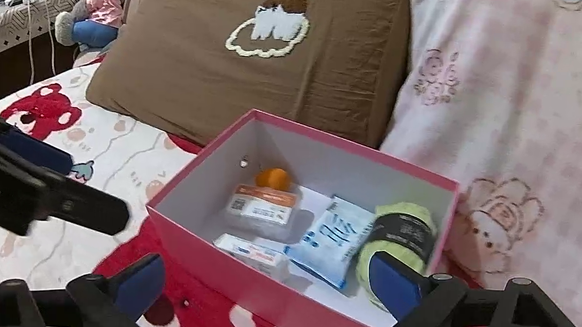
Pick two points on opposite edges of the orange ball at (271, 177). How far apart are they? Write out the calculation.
Real span: about 5.0 cm
Opposite edges: (257, 175), (292, 182)
Span in the image = sqrt((292 - 257)^2 + (182 - 175)^2) = 36 px
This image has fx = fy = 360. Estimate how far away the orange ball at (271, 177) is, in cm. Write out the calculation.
Distance = focal length * real span / span in the image = 360 * 5.0 / 36 = 50.0 cm
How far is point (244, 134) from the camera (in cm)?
48.9
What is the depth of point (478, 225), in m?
0.36
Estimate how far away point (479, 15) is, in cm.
30.7
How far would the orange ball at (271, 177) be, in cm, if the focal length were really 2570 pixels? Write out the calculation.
Distance = focal length * real span / span in the image = 2570 * 5.0 / 36 = 356.9 cm
